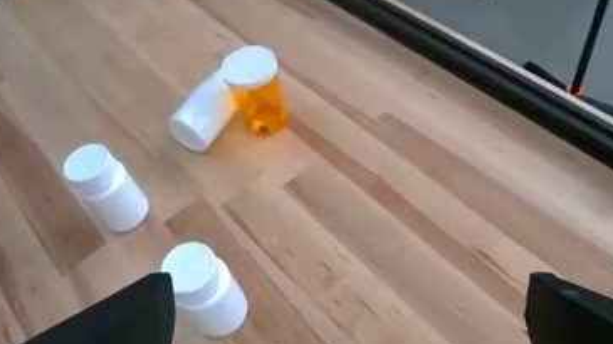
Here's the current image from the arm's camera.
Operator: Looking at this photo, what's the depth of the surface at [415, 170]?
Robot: 43.3 centimetres
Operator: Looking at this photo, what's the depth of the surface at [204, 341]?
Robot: 37.6 centimetres
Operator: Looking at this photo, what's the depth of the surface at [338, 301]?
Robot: 37.7 centimetres
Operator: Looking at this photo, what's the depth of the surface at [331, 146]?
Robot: 46.2 centimetres
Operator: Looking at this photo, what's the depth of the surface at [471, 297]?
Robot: 36.3 centimetres
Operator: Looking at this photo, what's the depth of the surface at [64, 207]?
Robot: 47.2 centimetres
